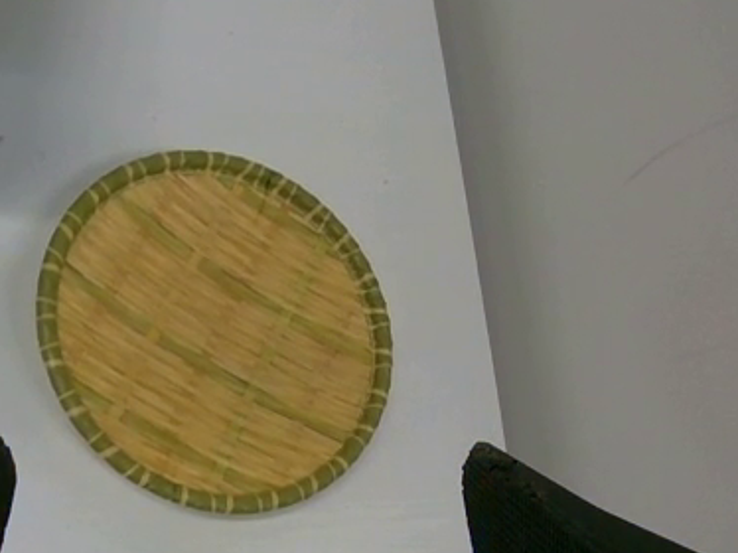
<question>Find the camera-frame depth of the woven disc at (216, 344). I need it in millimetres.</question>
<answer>369</answer>
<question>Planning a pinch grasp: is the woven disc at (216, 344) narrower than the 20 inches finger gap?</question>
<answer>yes</answer>
